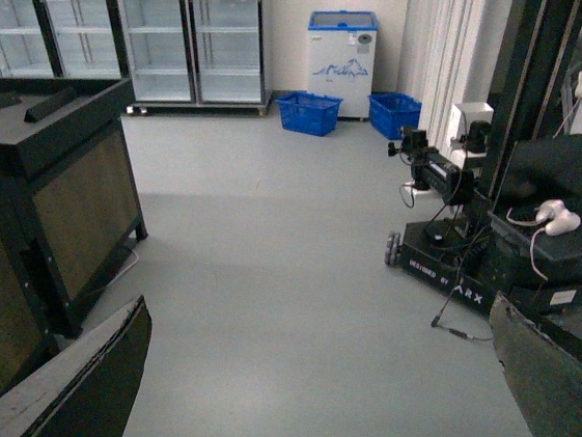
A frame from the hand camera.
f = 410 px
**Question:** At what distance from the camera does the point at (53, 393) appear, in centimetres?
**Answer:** Approximately 6.8 cm.

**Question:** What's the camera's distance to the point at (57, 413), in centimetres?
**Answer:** Depth: 6.6 cm.

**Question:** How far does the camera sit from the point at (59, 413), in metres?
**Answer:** Somewhere near 0.066 m.

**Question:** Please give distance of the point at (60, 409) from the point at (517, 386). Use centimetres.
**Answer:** I get 9.1 cm.

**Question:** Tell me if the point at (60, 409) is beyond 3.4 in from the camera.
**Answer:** No.

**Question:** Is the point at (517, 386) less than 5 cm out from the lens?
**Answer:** No.

